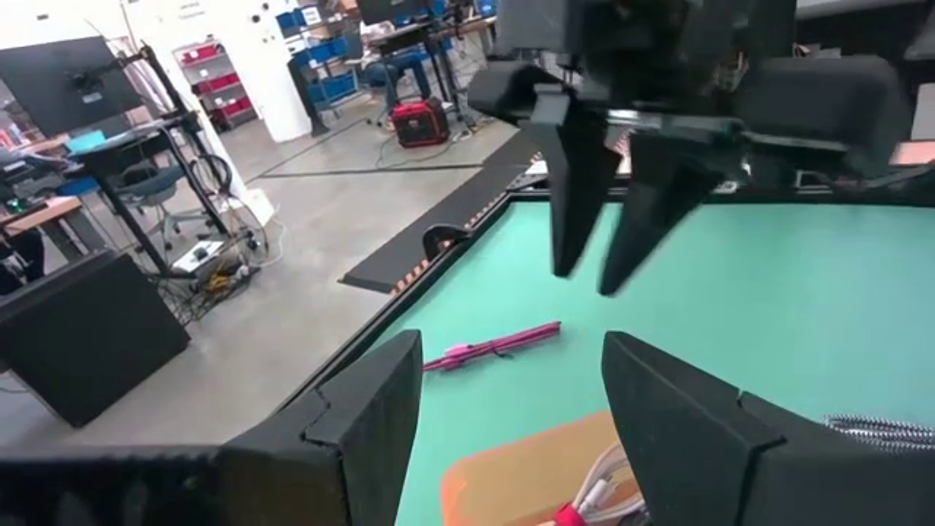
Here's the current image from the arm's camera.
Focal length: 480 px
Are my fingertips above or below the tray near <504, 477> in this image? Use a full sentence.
In the image, the fingertips are above the tray near <504, 477>.
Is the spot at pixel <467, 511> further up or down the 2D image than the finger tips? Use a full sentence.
In the 2D image, the spot at pixel <467, 511> appears further down.
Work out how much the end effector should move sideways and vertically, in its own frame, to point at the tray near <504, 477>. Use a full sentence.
It's 0.5 inches right and 7.8 inches down in the gripper's frame.
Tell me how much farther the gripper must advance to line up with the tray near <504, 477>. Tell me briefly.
The tray near <504, 477> is 6.6 inches ahead.
